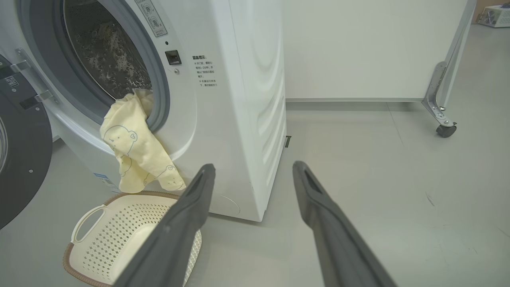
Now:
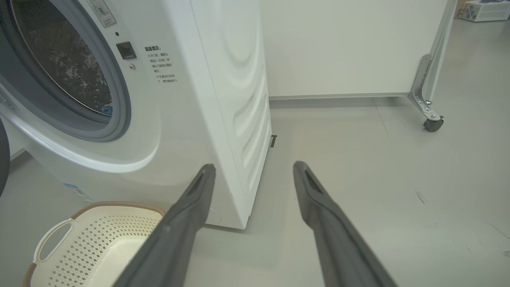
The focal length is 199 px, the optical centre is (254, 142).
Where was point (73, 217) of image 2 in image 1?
[105, 204]
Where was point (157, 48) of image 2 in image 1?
[203, 57]
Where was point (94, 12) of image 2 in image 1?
[148, 24]
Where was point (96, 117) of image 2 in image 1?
hidden
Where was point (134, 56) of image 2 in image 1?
[179, 63]
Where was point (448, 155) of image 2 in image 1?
[459, 161]
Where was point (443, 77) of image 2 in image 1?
[458, 83]
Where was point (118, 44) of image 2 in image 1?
[166, 52]
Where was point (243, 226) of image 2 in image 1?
[260, 219]
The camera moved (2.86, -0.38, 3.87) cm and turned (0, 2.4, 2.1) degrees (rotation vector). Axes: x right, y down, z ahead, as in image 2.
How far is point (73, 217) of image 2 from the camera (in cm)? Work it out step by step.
Match in image 1: (105, 204)
Lens distortion: too large to triangulate
Estimated depth: about 47.2 cm
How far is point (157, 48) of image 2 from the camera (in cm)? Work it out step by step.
Match in image 1: (203, 57)
Lens distortion: small
With the camera's turn undone = (203, 57) rotated by (0, -2.4, -2.1) degrees = (191, 58)
Disparity in x = 191 - 157 = 34 px
Pixels from centre = 191 - 254 = -63 px
Depth = (focal length * move right - pixels from centre * move ahead) / disparity = (199 * 2.86 - (-63) * 3.87) / 34 = (569.14 - (-243.81)) / 34 = 812.95 / 34 = 23.9 cm
